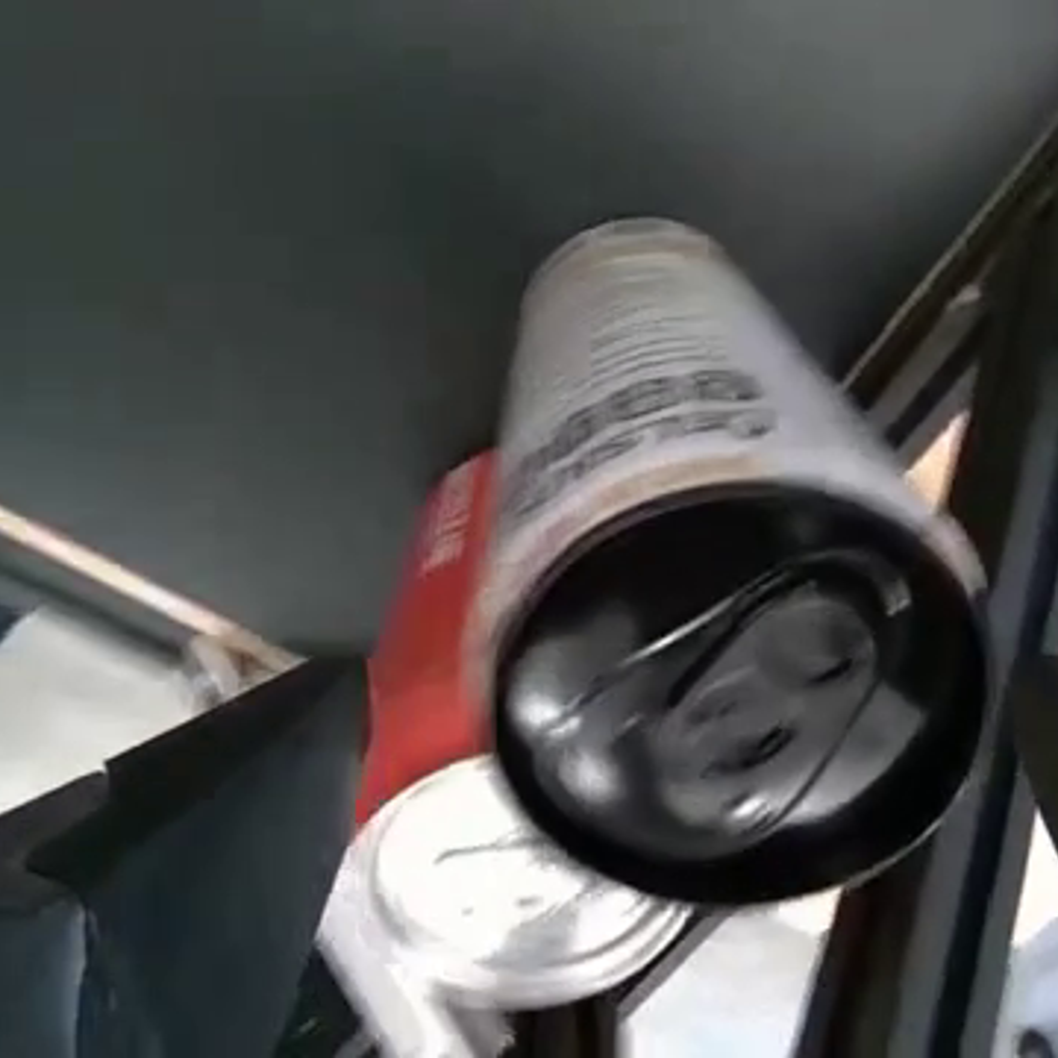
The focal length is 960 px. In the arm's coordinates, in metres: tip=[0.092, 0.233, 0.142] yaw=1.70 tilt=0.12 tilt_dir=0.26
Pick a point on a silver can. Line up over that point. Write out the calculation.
Silver can: pixel (724, 621)
Where the gripper would land: (693, 678)
Error right in the picture ≈ 0.004 m
Error up in the picture ≈ 0.007 m
Picture right, in the arm's axes = (cos(yaw), sin(yaw)) = (cos(1.70), sin(1.70)) = (-0.129, 0.992)
Picture up, in the arm's axes = (-sin(yaw), cos(yaw)) = (-0.992, -0.129)
Move = error right · picture right + error up · picture up = 0.004 · (-0.129, 0.992) + 0.007 · (-0.992, -0.129) = (-0.007, 0.003) m
Goal = tip + move = (0.092, 0.233) + (-0.007, 0.003) = (0.085, 0.236) m
Distance to move = √((-0.007)² + 0.003²) = 0.008 m
Lined up to begin with (within 0.02 m)? 0.008 < 0.02, so yes
